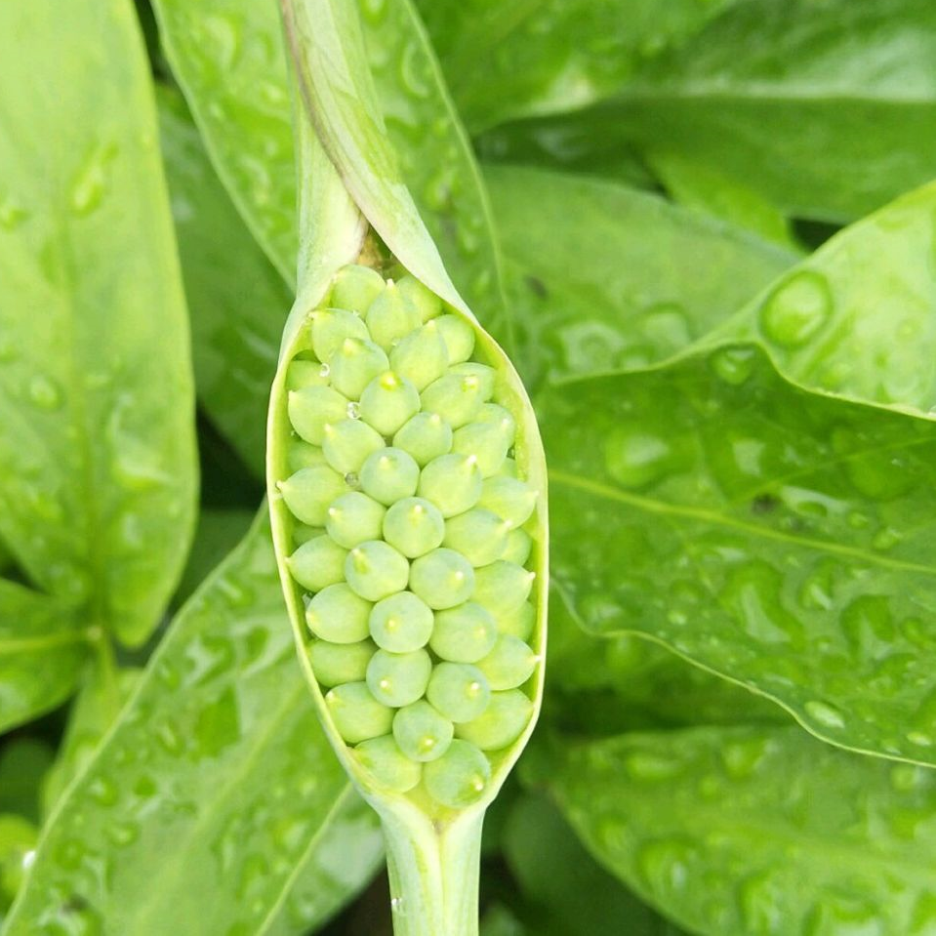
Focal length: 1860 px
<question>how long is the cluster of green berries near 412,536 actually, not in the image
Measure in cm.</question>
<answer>approx. 2.3 cm</answer>
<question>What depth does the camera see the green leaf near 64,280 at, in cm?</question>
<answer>approx. 12.2 cm</answer>
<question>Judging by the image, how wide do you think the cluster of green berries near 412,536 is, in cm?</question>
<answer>approx. 1.1 cm</answer>
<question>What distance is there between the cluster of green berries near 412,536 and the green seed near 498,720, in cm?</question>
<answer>approx. 0.9 cm</answer>
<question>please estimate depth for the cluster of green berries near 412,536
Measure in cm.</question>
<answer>approx. 7.9 cm</answer>
